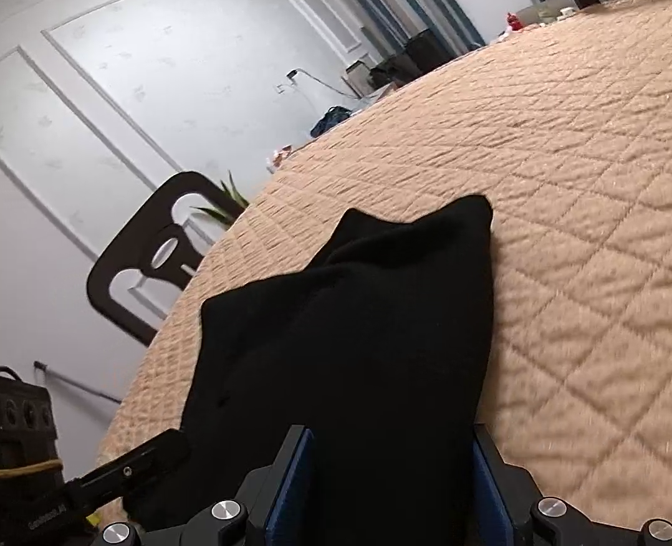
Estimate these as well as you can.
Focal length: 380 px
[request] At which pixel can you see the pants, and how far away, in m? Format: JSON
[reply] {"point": [361, 356], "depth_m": 0.144}
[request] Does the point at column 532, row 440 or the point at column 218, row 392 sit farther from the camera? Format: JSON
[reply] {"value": "point at column 218, row 392"}
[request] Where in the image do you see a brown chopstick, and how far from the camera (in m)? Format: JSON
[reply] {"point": null, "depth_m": null}
